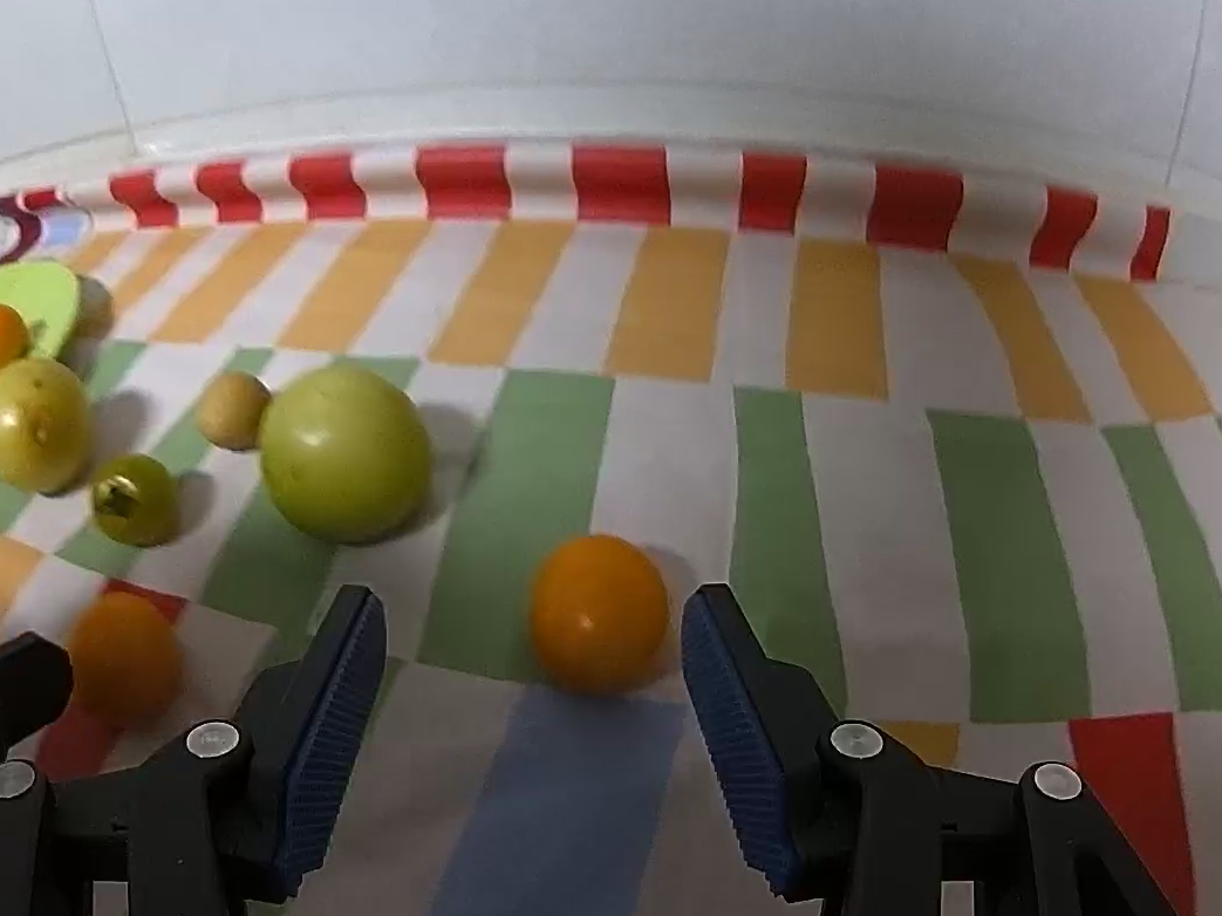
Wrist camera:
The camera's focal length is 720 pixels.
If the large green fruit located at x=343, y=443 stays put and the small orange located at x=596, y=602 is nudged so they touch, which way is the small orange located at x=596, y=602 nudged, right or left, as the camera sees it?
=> left
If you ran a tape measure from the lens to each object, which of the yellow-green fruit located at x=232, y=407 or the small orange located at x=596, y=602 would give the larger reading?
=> the yellow-green fruit
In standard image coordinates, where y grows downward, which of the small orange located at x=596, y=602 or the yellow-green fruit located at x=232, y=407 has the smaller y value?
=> the yellow-green fruit
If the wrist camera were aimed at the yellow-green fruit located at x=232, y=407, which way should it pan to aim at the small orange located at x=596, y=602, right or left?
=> right
